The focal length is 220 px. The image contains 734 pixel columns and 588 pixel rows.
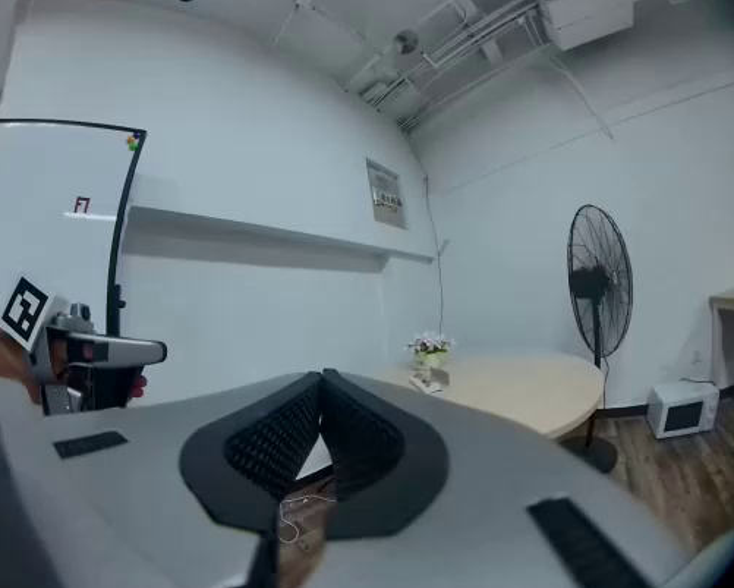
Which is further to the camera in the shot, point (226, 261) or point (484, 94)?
point (484, 94)

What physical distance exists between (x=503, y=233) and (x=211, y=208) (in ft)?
7.248

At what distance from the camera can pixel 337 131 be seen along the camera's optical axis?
143.6cm

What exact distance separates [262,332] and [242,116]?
1.207 meters

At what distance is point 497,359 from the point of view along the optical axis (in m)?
1.089

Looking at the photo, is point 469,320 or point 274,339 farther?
point 469,320

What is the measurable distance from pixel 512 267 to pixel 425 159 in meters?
1.523

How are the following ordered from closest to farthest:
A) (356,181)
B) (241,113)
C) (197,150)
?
(197,150) → (241,113) → (356,181)

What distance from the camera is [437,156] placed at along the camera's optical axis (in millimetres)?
2218

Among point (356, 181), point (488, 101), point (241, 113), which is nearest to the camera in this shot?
point (241, 113)

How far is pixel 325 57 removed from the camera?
1.301 m

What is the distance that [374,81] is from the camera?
64.45 inches

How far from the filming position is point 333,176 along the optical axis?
132.8 cm

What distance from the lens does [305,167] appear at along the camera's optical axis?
45.85 inches

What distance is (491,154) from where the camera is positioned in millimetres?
1840

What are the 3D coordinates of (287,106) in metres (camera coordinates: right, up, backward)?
(-0.491, 1.252, -1.114)

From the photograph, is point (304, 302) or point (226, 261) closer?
point (226, 261)

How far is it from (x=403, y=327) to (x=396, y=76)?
2.356 meters

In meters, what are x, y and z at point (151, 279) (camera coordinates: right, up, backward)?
(-0.895, 0.034, -0.677)

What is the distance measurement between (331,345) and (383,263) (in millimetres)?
783

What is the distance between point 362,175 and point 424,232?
0.864 metres

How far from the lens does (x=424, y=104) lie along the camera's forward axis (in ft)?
6.526

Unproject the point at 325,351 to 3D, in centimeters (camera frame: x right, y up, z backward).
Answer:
(-24.0, -34.9, -132.5)
